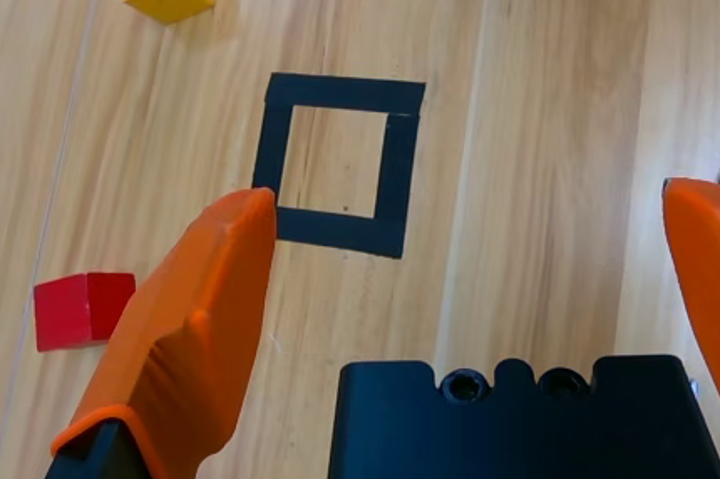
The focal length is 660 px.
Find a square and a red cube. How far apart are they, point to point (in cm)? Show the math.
Square: at (380, 233), depth ≈ 37.4 cm
Red cube: at (79, 307), depth ≈ 37.7 cm
Difference in the image plane ≈ 17.9 cm
Depth difference = 37.7 - 37.4 = 0.3 cm
Straight-line distance = sqrt(difference in the image plane^2 + depth difference^2) = sqrt(17.9^2 + 0.3^2) = 17.9 cm
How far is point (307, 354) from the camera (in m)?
0.375
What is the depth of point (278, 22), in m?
0.417
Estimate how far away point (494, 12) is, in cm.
37.6
